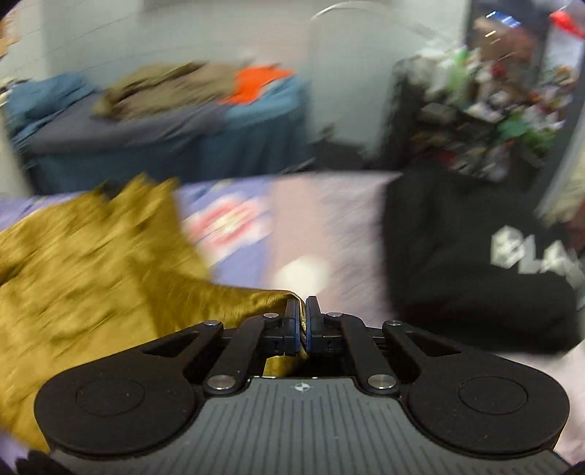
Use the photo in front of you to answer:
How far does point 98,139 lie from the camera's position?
32.35 inches

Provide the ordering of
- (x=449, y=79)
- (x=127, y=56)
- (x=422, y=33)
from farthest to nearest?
(x=127, y=56) → (x=422, y=33) → (x=449, y=79)

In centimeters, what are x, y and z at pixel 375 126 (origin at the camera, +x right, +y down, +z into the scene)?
(38.9, -58.3, 130.9)

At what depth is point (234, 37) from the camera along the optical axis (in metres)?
1.091

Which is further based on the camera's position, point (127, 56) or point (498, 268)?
point (127, 56)

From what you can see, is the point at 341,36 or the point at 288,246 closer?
the point at 288,246

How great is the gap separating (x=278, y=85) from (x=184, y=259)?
78.9cm

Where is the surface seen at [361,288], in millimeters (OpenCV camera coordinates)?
(87, 73, 385)

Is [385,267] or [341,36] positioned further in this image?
[341,36]

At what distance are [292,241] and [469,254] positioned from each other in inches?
10.77

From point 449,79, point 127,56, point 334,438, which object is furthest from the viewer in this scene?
point 127,56

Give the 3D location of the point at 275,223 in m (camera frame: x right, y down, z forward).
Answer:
(-0.044, -0.027, 0.480)

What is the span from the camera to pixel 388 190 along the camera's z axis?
0.471m

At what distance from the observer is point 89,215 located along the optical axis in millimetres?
448

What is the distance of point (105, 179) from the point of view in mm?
948

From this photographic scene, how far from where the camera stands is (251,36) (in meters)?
1.083

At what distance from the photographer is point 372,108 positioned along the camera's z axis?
4.089 feet

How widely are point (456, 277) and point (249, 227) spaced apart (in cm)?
34.1

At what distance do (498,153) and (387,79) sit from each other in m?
0.658

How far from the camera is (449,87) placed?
2.406 ft

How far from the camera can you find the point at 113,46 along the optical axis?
1.106 m

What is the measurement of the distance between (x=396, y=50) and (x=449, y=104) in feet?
1.752

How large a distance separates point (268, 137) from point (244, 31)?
761 millimetres
